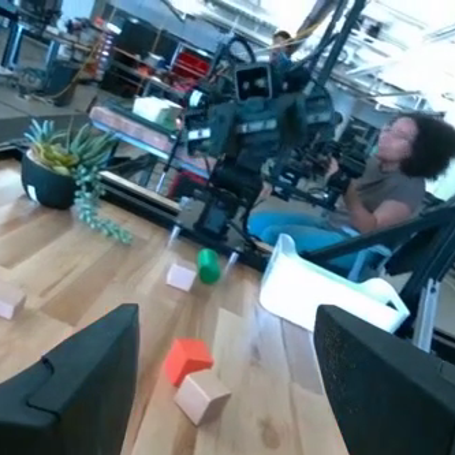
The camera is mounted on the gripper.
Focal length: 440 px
<question>After a 20cm push forward along its pointing axis, is the end effector still shy of the red cube seen at x=189, y=358? Write 1 for yes and 0 for no.</question>
<answer>1</answer>
<question>Is the red cube seen at x=189, y=358 positioned to the left or right of the gripper in this frame?</question>
<answer>Left.</answer>
<question>Along the tool's up/down axis, how far is the red cube seen at x=189, y=358 from the gripper's pointing line?</question>
<answer>16.6cm down.</answer>
